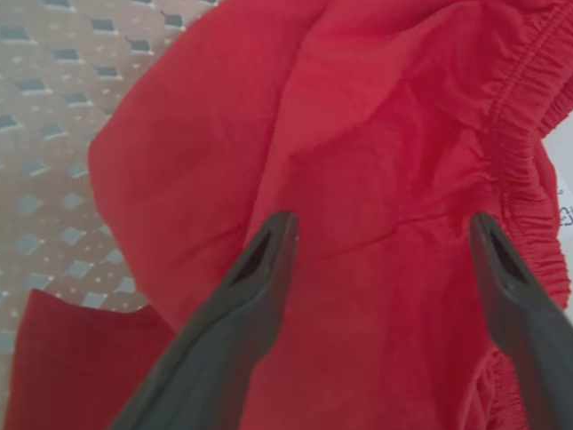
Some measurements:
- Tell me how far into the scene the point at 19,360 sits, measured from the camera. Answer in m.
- The estimated depth of the point at 19,360 from the camera is 0.148 m.
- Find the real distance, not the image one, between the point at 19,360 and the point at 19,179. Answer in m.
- As the crow flies, the point at 19,360 to the point at 19,179 is 0.063 m.
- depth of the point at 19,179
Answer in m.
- Along the camera's viewing axis, the point at 19,179 is 0.171 m out.
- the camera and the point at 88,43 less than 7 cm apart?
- no
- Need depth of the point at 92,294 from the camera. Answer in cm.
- The camera sees the point at 92,294 at a depth of 18.8 cm.
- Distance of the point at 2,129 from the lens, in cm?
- The camera is separated from the point at 2,129 by 15.9 cm.
